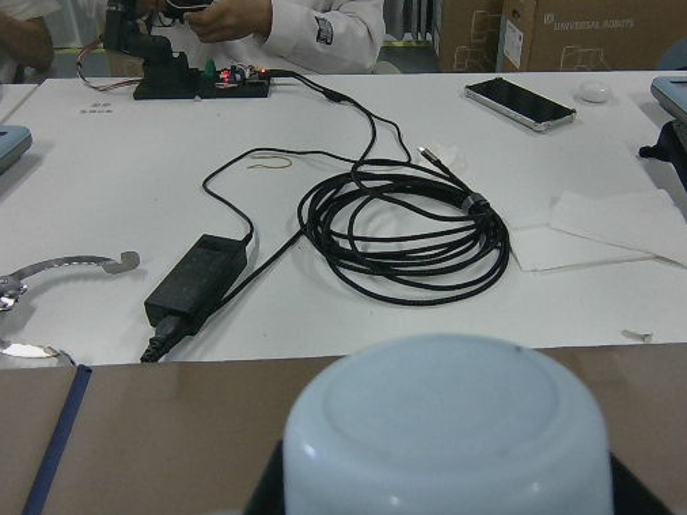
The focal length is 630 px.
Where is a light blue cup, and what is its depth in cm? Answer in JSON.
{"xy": [439, 450], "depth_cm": 11.0}
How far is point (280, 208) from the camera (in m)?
0.71
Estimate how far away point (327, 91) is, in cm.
95.0
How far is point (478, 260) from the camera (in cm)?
62.8
